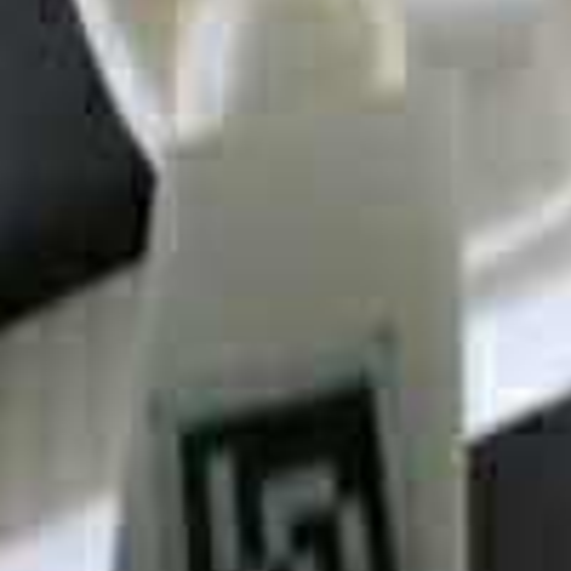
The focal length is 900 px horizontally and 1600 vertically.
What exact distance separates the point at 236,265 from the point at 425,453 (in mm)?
23

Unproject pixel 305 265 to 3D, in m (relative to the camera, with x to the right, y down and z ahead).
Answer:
(0.002, -0.001, 0.097)

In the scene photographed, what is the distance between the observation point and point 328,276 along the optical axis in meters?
0.097

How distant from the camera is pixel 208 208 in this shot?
0.099 m

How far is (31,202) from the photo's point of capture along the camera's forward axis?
16.7 cm

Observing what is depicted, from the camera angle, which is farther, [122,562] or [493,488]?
[493,488]

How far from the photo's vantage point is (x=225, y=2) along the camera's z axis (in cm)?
11.8

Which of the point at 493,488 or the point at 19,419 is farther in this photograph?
the point at 493,488

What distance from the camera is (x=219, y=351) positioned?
94mm

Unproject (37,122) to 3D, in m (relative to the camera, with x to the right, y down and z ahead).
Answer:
(-0.043, -0.016, 0.160)

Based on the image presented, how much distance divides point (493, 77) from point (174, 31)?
0.193 feet

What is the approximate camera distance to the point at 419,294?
0.315ft

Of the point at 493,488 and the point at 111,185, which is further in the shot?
the point at 493,488

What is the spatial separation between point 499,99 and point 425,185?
58 millimetres

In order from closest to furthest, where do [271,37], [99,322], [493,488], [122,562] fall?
[122,562] → [271,37] → [99,322] → [493,488]

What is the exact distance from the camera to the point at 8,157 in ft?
0.532

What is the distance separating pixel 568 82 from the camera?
12.1cm

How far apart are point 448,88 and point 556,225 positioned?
0.057m

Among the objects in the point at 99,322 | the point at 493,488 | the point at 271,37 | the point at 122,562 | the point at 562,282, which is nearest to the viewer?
the point at 122,562

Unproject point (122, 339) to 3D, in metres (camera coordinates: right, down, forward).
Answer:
(-0.030, 0.006, 0.170)

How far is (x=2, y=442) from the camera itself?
0.169m
